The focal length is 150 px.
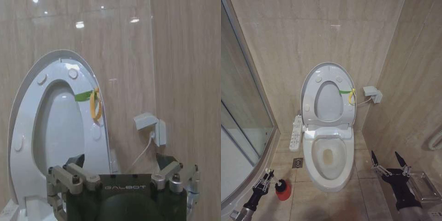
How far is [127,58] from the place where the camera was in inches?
37.28

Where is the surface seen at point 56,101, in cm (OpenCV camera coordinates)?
(-23.9, -3.0, 66.8)

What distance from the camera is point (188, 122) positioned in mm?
555

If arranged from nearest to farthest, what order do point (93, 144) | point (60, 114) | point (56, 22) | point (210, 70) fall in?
point (210, 70) → point (93, 144) → point (60, 114) → point (56, 22)

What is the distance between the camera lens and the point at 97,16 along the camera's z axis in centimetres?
91.6

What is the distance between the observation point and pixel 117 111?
98.0cm

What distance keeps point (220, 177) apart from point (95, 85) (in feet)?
1.56

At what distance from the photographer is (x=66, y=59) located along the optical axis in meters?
0.69

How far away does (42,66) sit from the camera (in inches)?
27.09

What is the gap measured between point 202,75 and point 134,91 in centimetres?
52.9

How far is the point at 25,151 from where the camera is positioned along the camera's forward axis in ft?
1.96

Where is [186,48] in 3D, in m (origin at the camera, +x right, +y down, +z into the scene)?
(0.276, -0.168, 0.536)

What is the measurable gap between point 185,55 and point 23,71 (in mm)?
916

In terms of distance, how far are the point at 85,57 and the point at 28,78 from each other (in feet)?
1.21

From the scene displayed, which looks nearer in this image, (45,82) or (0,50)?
(45,82)

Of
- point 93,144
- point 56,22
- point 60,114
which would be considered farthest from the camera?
point 56,22

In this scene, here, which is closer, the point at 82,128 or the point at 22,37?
the point at 82,128

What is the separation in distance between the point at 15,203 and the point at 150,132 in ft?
2.29

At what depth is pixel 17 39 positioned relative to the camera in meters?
0.93

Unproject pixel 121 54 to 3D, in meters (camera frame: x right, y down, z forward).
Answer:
(0.065, -0.264, 0.944)

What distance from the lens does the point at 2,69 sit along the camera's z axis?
0.96m

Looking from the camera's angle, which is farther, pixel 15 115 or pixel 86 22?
pixel 86 22

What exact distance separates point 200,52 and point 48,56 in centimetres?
60.4
